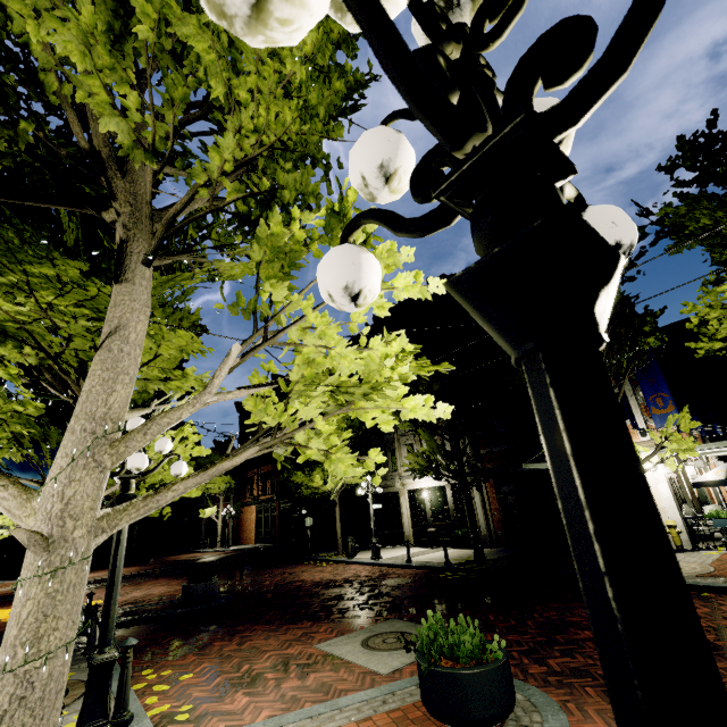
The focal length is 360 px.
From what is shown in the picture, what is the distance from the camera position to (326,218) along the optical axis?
7.84 ft

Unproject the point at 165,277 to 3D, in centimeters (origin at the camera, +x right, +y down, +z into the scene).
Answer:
(-220, -95, 404)

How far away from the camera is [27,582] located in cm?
190

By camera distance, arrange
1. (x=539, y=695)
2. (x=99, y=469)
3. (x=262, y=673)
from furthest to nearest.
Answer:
(x=262, y=673), (x=539, y=695), (x=99, y=469)

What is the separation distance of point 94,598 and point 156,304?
14096mm

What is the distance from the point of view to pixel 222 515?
35.9 meters

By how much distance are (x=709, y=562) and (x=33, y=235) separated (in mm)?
17428

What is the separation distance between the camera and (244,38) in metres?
0.59

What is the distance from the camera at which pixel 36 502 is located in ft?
6.85

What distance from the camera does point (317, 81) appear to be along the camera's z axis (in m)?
3.34

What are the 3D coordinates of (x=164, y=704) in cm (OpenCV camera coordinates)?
(-281, 482, 513)

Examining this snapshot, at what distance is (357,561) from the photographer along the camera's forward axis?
54.2ft

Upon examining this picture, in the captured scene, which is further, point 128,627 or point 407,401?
point 128,627

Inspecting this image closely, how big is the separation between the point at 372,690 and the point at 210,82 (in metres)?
6.67

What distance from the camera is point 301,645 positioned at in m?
6.94

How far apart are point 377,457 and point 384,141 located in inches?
85.8

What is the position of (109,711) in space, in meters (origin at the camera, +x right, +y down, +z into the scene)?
(-2.85, 3.91, 4.09)

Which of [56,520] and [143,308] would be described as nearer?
[56,520]

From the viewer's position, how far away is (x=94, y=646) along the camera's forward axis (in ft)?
23.8

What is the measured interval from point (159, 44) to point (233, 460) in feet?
11.2

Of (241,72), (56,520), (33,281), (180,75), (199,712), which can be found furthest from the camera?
(199,712)

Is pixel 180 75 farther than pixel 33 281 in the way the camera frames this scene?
No

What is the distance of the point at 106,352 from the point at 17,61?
22.1ft
